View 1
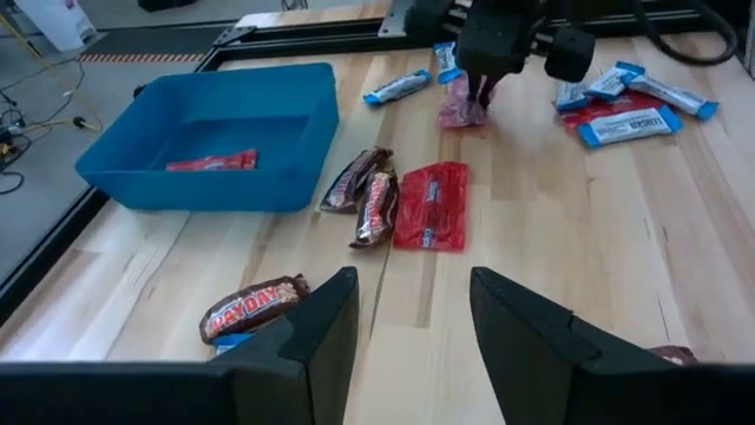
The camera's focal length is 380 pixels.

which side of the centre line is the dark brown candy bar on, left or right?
Left
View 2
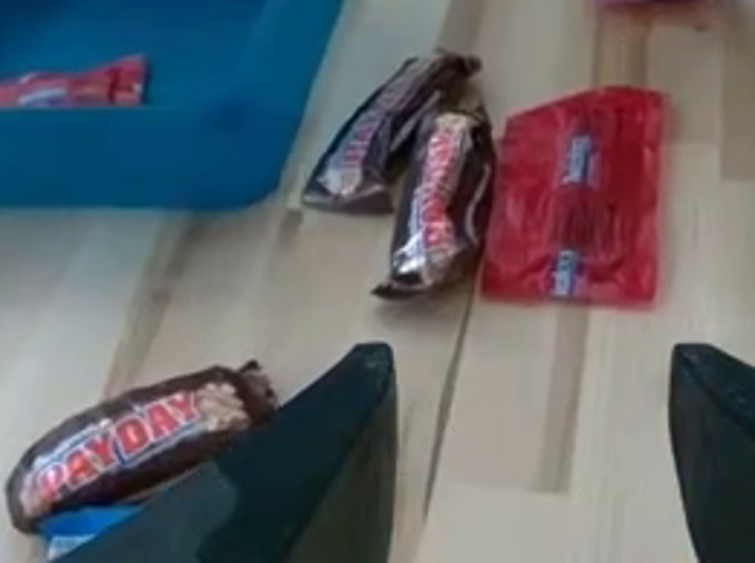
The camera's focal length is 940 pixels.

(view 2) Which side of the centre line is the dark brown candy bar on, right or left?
Left
